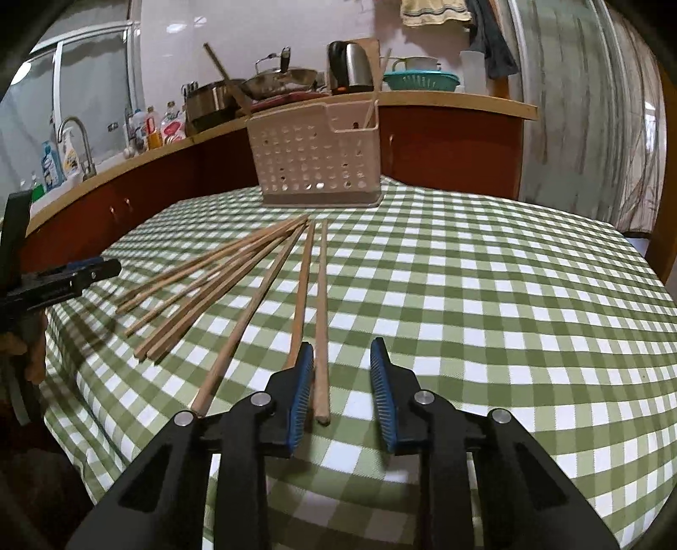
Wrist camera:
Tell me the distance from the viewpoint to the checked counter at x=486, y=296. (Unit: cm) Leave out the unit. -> 17.3
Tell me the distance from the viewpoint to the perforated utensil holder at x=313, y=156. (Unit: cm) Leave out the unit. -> 31.0
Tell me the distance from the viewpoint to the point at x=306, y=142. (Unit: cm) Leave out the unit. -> 29.9
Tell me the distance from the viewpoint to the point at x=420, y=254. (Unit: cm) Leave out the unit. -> 22.9
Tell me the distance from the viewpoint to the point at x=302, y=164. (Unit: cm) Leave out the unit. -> 32.3
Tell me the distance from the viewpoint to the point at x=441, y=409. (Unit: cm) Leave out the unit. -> 6.8
